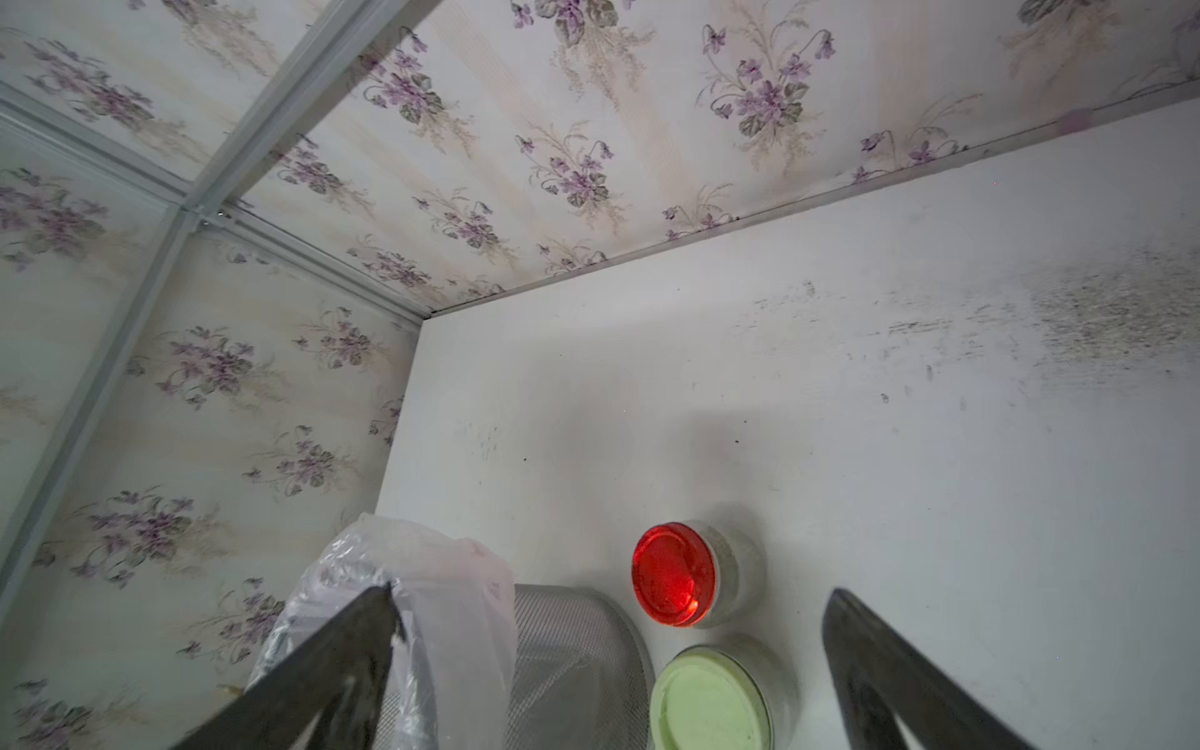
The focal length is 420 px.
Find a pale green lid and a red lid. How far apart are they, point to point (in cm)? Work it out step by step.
Pale green lid: at (706, 699), depth ≈ 29.5 cm
Red lid: at (672, 558), depth ≈ 30.2 cm
Gap across the image ≈ 9.2 cm
Depth gap = 30.2 − 29.5 = 0.7 cm
Total distance = √(gap across the image² + depth gap²) = √(9.2² + 0.7²) = 9.2 cm
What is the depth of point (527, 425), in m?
0.62
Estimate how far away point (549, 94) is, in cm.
46.2
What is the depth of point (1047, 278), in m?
0.34
